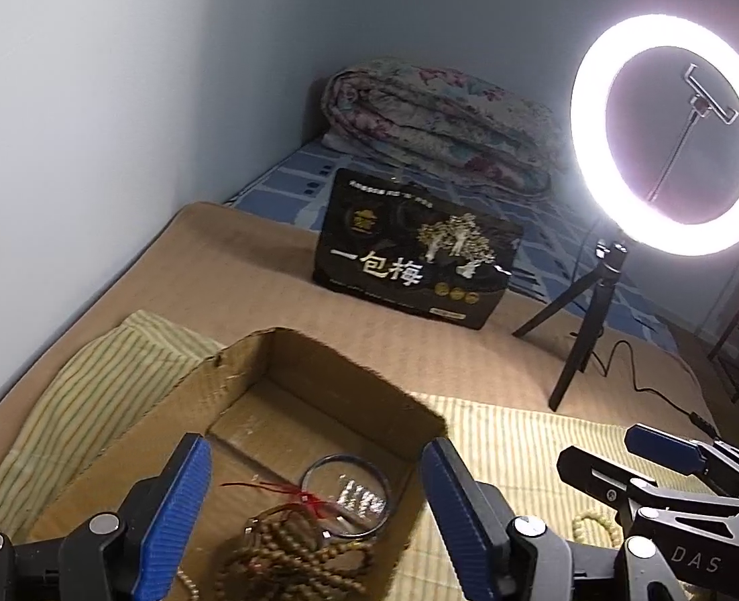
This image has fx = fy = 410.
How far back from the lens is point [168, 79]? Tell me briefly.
The estimated depth of point [168, 79] from the camera is 40.1 centimetres.
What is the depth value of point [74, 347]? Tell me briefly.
The estimated depth of point [74, 347] from the camera is 30.8 centimetres.
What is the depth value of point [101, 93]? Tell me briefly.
The distance between the lens and point [101, 93] is 29.8 centimetres.
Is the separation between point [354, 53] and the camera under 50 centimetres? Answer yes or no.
no
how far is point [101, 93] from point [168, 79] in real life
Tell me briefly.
The Euclidean distance from point [168, 79] to point [101, 93] measures 12.3 centimetres.
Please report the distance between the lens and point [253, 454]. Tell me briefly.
The distance from the camera to point [253, 454] is 28.0 centimetres.
